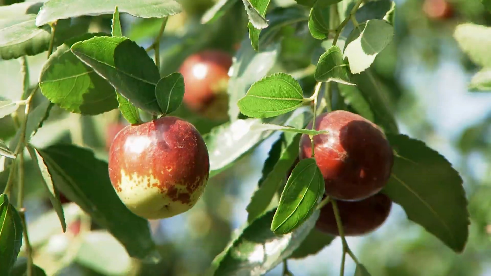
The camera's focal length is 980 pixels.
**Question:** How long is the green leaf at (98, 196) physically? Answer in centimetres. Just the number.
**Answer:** 5.5

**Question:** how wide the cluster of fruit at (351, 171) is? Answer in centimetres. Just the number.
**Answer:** 3.3

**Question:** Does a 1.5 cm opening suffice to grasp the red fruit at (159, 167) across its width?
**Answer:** no

